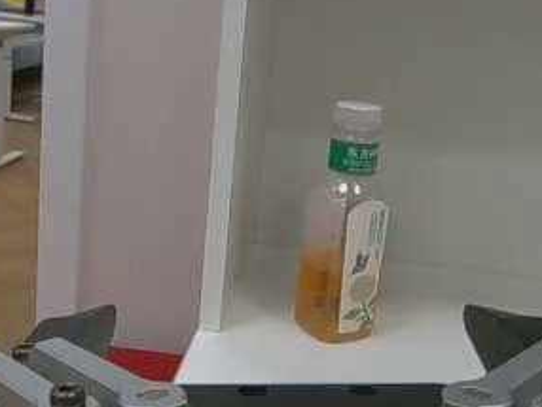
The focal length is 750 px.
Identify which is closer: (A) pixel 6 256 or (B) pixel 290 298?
(B) pixel 290 298

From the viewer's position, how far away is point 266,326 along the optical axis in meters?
0.670

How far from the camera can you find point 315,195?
634mm

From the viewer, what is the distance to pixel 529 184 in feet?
2.704

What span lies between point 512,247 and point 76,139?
514 millimetres

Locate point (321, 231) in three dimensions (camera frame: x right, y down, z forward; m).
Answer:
(0.042, 0.023, 0.635)

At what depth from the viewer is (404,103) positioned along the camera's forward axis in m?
0.814

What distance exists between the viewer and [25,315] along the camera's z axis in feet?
7.418

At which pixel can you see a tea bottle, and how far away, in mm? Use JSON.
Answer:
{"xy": [342, 224], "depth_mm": 618}

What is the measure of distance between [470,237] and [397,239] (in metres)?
0.082

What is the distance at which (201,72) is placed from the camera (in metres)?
0.840

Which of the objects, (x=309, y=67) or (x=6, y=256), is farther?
(x=6, y=256)

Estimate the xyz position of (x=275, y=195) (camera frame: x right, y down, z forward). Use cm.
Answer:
(0.5, -0.9, 86.0)

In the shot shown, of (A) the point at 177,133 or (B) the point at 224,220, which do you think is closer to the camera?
(B) the point at 224,220

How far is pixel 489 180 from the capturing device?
32.59 inches

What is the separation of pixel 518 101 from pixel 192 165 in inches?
14.58

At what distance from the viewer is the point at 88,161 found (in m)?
0.884

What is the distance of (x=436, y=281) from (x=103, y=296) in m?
0.401
